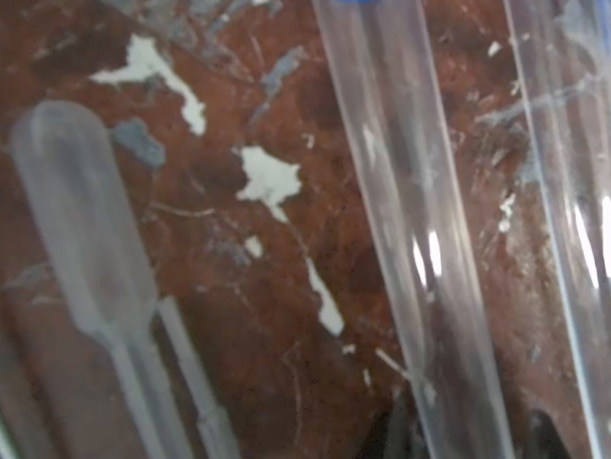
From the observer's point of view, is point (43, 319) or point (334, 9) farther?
point (43, 319)

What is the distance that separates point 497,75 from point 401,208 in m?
0.027

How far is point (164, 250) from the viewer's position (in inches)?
3.82

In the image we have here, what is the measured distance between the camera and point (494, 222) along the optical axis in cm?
8.7

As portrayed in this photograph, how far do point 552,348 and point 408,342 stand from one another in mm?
27

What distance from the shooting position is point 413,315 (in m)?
0.093

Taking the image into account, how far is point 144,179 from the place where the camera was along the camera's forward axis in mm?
94

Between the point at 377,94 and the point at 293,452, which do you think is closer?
the point at 377,94

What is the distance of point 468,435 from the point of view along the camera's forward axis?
9.8 centimetres

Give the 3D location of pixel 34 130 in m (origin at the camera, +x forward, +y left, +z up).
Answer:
(0.091, 0.038, 0.015)

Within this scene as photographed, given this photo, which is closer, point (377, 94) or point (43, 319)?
point (377, 94)

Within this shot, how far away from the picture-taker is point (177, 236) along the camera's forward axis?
9.6cm

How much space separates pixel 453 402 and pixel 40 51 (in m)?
0.086

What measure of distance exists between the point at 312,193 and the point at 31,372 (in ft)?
0.178

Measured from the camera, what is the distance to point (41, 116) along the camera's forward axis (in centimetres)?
8.9

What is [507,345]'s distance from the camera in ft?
0.307

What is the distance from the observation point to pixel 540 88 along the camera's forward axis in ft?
0.258

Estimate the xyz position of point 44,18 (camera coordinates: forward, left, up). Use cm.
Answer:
(8.8, 3.7, 3.0)

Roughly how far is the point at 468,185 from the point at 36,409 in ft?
0.266

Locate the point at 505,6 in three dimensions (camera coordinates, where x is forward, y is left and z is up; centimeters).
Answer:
(7.6, -3.2, 3.4)

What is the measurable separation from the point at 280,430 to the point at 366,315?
2.6 centimetres
